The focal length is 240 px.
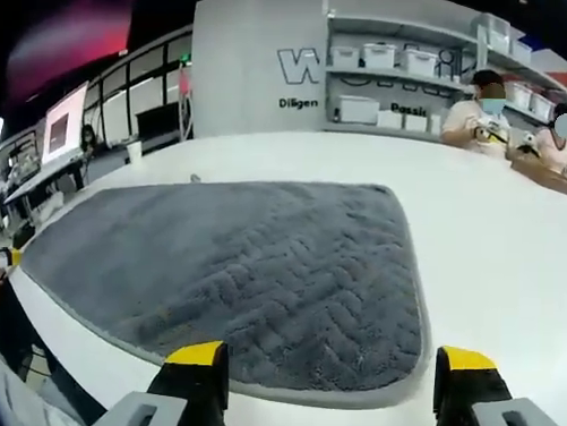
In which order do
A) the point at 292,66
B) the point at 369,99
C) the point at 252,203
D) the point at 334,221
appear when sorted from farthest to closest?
the point at 292,66 > the point at 369,99 > the point at 252,203 > the point at 334,221

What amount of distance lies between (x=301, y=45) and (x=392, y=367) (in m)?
3.048

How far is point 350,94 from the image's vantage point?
8.042 feet

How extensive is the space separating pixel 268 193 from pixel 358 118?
220.5 centimetres

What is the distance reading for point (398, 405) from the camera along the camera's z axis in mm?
87

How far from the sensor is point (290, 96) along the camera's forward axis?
8.627 ft

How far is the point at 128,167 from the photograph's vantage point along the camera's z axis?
2.674 ft

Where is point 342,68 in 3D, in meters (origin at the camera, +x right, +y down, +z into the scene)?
(0.478, -1.352, 1.880)

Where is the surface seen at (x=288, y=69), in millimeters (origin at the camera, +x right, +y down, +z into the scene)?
(-15, -1711, 2497)

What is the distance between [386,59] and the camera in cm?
168.1

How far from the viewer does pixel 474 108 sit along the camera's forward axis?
1.022 meters

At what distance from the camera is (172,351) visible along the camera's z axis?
0.429ft

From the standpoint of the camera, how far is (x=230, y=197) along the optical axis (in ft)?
1.197

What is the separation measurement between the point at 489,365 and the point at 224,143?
997 mm

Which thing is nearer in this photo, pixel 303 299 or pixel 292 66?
pixel 303 299

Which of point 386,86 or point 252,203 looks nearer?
point 252,203

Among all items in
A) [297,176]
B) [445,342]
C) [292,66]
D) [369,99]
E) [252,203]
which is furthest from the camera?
[292,66]

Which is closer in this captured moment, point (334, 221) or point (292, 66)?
point (334, 221)

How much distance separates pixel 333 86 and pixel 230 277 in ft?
9.117

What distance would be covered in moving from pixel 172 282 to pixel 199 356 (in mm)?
126

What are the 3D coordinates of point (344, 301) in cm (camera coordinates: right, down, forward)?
(4.3, 6.4, 16.0)

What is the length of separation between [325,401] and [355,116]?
2.474 metres

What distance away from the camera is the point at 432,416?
7.4 cm
